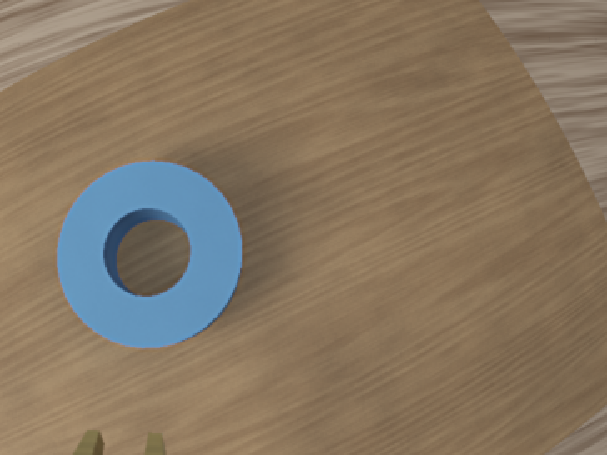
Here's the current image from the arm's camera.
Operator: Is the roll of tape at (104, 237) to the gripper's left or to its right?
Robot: left
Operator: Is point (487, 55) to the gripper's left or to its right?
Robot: right
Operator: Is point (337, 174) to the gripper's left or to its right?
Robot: right
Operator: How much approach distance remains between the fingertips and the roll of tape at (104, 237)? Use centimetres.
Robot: 8.2
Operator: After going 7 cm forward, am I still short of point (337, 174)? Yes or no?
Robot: Yes
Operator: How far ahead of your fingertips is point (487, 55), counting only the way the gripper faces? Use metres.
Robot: 0.162
